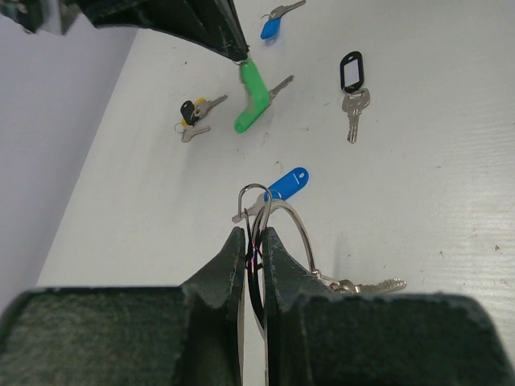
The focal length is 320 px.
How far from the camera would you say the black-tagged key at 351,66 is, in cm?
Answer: 29.8
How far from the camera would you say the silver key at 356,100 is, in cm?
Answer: 28.1
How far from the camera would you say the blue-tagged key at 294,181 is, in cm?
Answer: 28.8
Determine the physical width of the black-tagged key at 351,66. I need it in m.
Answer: 0.022
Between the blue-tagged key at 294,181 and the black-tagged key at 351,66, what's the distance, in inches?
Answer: 4.9
